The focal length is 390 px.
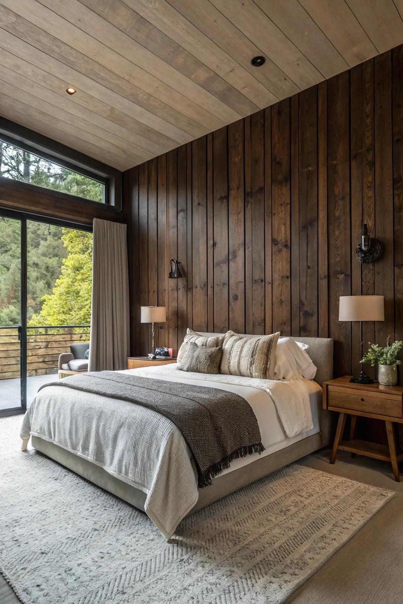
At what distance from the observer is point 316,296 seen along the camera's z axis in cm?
354

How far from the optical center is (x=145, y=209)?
5.20 metres

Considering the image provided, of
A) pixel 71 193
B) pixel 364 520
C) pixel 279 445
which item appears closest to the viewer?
pixel 364 520

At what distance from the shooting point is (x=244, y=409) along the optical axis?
8.07 feet

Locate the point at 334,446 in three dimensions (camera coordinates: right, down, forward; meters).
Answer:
(1.02, 1.11, 2.97)

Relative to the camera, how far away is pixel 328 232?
3.49 m

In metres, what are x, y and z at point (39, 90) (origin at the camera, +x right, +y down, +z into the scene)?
(-1.60, -2.08, 3.81)

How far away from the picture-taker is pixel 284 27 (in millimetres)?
2912

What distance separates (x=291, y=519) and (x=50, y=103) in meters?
4.29

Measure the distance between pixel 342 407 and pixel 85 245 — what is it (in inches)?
163

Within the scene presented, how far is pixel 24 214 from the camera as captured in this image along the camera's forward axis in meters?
4.61

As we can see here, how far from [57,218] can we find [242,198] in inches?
92.5

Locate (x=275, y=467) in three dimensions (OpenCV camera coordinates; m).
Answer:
(0.51, 1.15, 2.70)

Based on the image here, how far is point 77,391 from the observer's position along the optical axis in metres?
2.85

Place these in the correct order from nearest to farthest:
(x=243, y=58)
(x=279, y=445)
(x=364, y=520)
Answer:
(x=364, y=520) < (x=279, y=445) < (x=243, y=58)

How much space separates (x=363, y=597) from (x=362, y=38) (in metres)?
3.61

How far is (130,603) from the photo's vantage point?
1.54 meters

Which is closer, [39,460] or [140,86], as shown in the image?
[39,460]

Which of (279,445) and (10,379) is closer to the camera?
(279,445)

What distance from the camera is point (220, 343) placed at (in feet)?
11.9

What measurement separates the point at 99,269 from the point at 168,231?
3.42 ft

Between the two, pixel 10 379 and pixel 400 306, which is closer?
pixel 400 306

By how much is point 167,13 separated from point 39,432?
128 inches
